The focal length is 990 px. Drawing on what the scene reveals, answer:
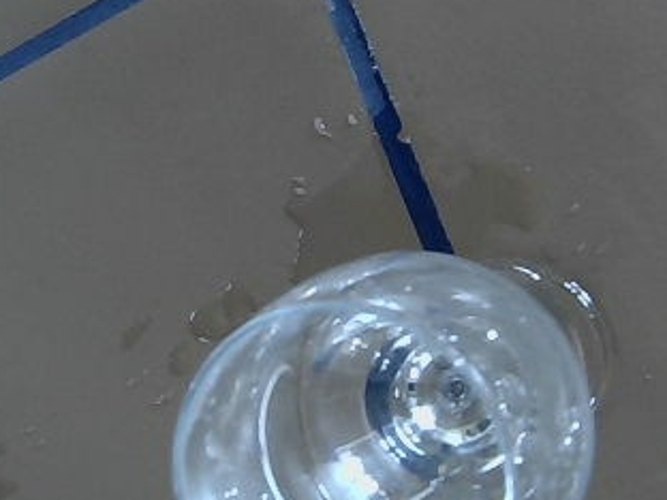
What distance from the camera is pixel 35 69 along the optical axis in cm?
42.0

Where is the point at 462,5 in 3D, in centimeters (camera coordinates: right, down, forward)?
(4.7, -8.9, 36.1)

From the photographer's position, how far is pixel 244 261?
15.35 inches

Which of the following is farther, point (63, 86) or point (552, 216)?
point (63, 86)

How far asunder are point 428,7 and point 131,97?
0.13m

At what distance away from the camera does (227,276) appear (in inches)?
15.45

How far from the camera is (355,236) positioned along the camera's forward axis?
14.77 inches

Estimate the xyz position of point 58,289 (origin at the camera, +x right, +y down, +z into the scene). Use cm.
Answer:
(-11.8, 1.7, 41.8)

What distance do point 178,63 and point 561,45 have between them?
15.1 cm

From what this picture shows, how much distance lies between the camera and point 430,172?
0.37 meters

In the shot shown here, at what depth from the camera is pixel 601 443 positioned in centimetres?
34.7

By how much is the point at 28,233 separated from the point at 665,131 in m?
0.26

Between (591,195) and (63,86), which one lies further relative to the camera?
(63,86)

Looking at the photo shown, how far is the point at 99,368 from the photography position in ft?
1.35

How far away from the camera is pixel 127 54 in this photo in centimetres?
40.6

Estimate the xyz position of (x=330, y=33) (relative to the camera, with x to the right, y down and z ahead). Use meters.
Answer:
(-0.001, -0.083, 0.378)

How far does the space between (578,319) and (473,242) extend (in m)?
0.04

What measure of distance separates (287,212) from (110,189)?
3.16 inches

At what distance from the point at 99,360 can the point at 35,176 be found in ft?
0.28

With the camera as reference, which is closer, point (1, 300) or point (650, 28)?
point (650, 28)

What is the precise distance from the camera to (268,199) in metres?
0.39
